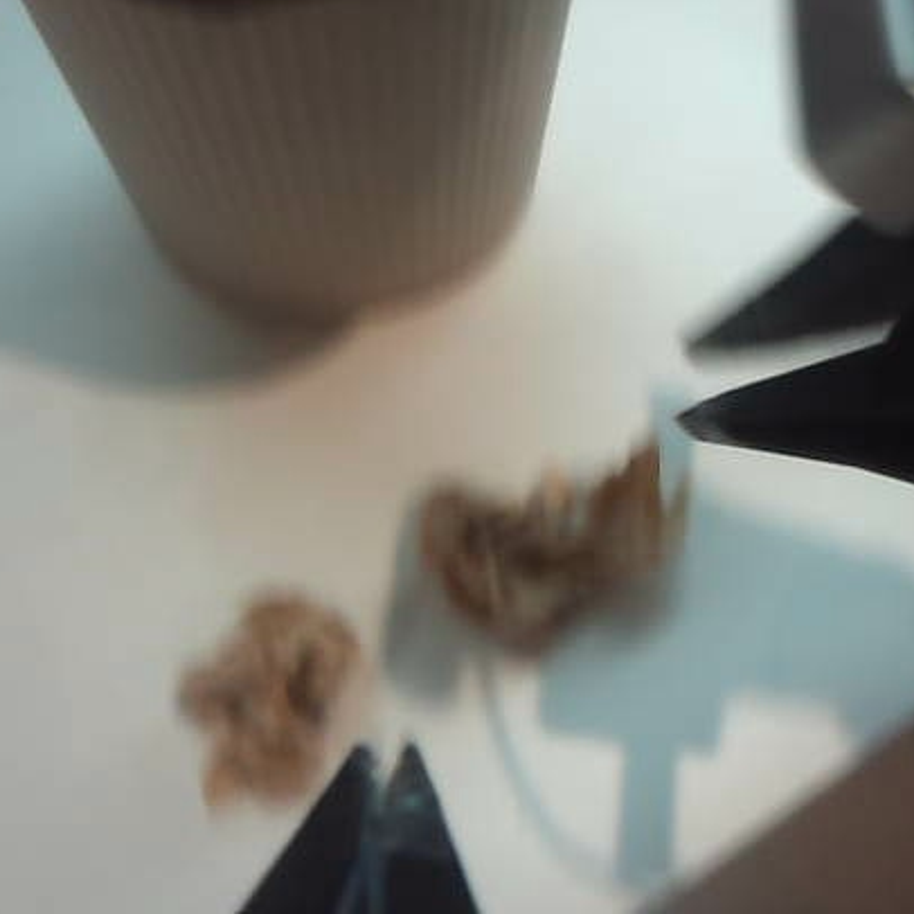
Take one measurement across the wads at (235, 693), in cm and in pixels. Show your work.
True size ≈ 5.4 cm
Edge pixels: (183, 677), (333, 723)
Size in pixels = √((333 − 183)² + (723 − 677)²) = 157 px
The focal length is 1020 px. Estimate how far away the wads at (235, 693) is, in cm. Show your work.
Distance from the camera = focal length × true size ÷ size in pixels = 1020 × 5.4 ÷ 157 = 35.1 cm
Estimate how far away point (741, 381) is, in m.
0.443
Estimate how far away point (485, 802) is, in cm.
35.0
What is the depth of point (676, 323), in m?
0.459
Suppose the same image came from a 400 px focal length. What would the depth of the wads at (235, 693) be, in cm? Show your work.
Distance from the camera = focal length × true size ÷ size in pixels = 400 × 5.4 ÷ 157 = 13.8 cm
